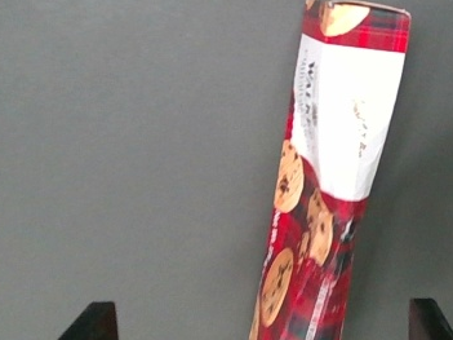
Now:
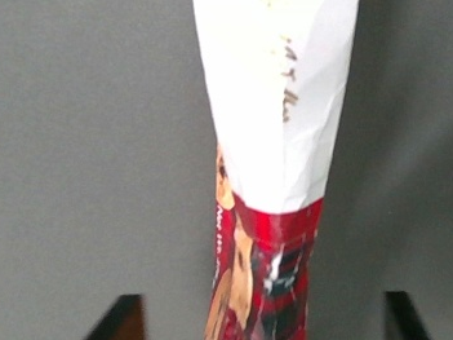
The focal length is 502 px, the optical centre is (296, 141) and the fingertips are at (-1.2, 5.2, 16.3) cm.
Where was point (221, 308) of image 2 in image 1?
[288, 266]
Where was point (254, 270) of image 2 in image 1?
[334, 230]
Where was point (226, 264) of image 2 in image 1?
[284, 244]
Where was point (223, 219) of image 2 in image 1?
[281, 218]
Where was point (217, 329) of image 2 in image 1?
[286, 278]
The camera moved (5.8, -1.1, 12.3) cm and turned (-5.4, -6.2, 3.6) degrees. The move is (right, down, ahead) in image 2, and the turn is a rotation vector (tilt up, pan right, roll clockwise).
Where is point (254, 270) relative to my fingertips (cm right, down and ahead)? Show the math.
In image 1: (334, 230)
Lens distortion: small
Corrected for the turn = (334, 230) rotated by (5.4, 6.2, -3.6) degrees = (393, 179)
Shift in x = 393 - 254 = 139 px
Pixels from centre = 393 - 296 = 97 px
Depth = (focal length * move right - pixels from centre * move ahead) / shift = (502 * 5.8 - 97 * 12.3) / 139 = (2911.6 - 1193.1) / 139 = 1718.5 / 139 = 12.4 cm
Right of the camera = (x - centre x) * depth / focal length = (254 - 296) * 12.4 / 502 = -1.0 cm
Down from the camera = (y - centre y) * depth / focal length = (270 - 141) * 12.4 / 502 = 3.2 cm
Offset = (right, down, depth) - fingertips = (-1.0, 3.2, 12.4) - (-1.2, 5.2, 16.3) = (0.2, -2.0, -3.9) cm
Between the fingers? no
